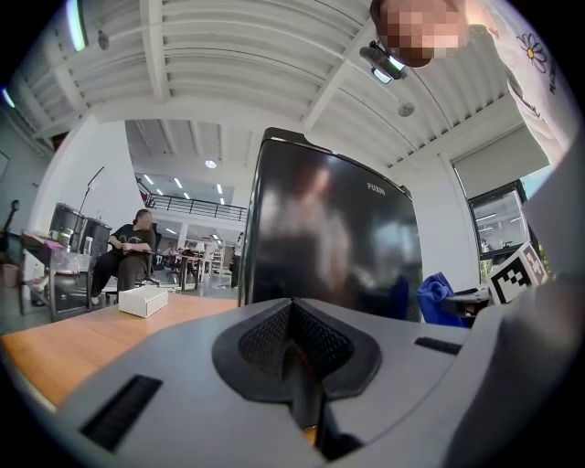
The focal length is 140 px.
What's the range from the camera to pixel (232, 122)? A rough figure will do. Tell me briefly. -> I'd estimate 1.3 metres.
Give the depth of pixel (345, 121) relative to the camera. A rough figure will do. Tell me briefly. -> 1.5 metres.
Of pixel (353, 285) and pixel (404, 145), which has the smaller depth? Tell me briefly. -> Pretty sure it's pixel (353, 285).
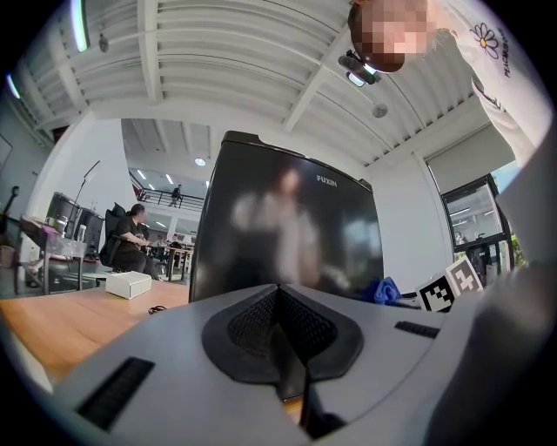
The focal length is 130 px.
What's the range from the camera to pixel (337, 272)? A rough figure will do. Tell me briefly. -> I'd estimate 0.2 metres.
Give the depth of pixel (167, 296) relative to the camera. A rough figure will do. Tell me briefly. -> 0.5 metres.
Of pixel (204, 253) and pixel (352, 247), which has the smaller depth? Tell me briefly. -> Pretty sure it's pixel (204, 253).
